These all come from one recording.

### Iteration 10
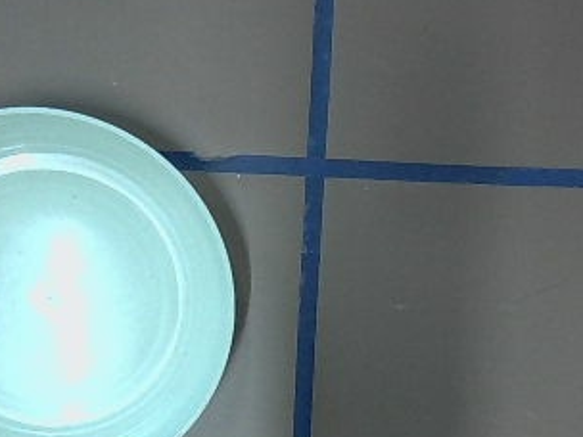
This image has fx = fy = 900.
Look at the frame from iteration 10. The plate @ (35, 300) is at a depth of 47.1cm.

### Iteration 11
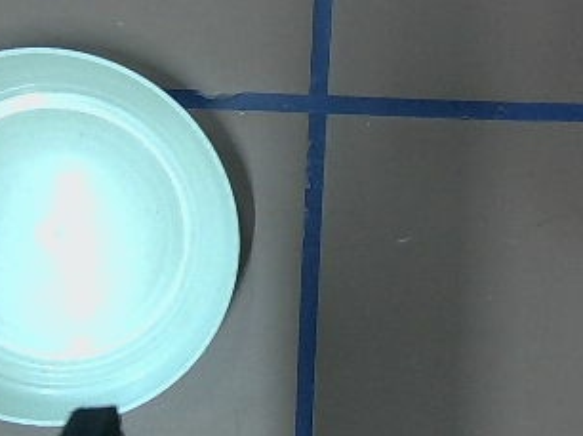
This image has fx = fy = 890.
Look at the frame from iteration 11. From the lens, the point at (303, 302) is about 49.3cm away.
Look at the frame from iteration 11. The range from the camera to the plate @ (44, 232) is 47.7cm.
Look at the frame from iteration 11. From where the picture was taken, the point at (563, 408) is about 50.8cm away.
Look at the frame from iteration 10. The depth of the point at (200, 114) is 46.8cm.
